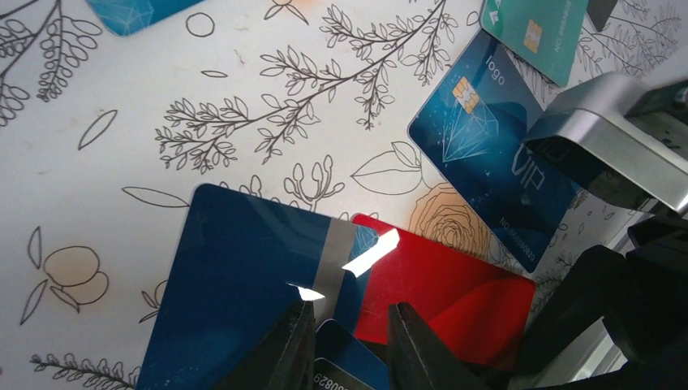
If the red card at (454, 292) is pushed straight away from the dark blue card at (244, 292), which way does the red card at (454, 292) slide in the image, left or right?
Right.
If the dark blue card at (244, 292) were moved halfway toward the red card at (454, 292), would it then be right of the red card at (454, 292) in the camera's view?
No.
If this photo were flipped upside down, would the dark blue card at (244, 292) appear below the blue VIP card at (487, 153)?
No.
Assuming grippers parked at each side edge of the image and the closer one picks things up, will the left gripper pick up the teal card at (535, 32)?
No.
